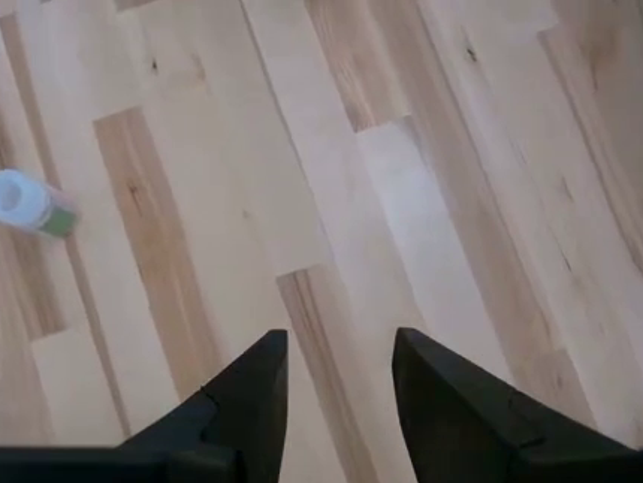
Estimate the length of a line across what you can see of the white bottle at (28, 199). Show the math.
Actual span ≈ 3.0 cm
Edge pixels: (20, 228), (35, 181)
Span in the image = √((35 − 20)² + (228 − 181)²) = 49 px
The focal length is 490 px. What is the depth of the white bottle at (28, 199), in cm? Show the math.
Distance = focal length × actual span ÷ span in the image = 490 × 3.0 ÷ 49 = 30.0 cm
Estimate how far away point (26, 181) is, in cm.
29.0
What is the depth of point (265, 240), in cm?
34.2
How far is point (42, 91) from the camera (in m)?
0.353
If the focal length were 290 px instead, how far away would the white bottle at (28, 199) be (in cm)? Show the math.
Distance = focal length × actual span ÷ span in the image = 290 × 3.0 ÷ 49 = 17.8 cm
